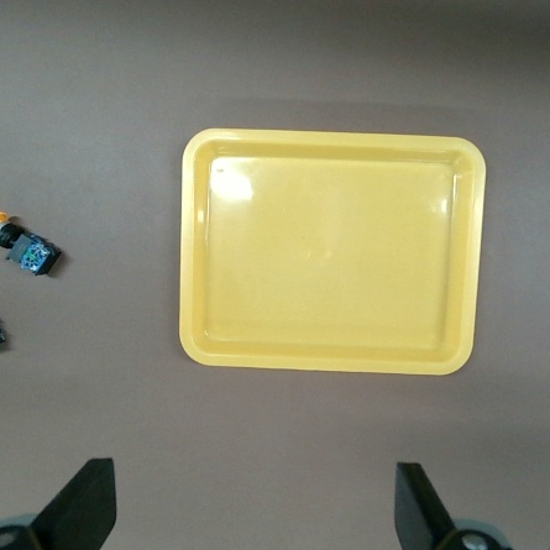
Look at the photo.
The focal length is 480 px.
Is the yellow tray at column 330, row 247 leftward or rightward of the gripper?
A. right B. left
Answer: A.
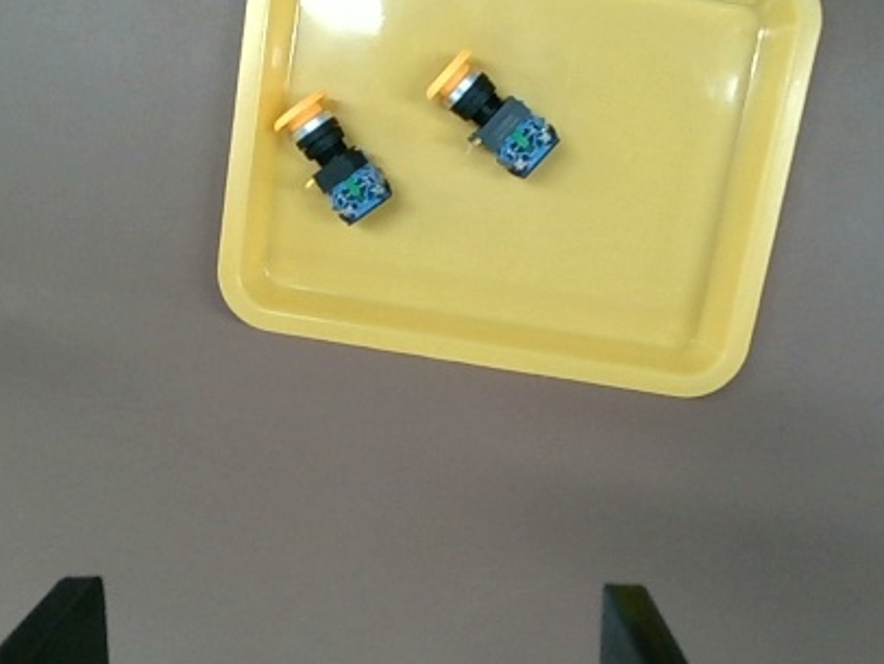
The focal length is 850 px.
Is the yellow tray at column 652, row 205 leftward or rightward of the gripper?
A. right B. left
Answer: A.
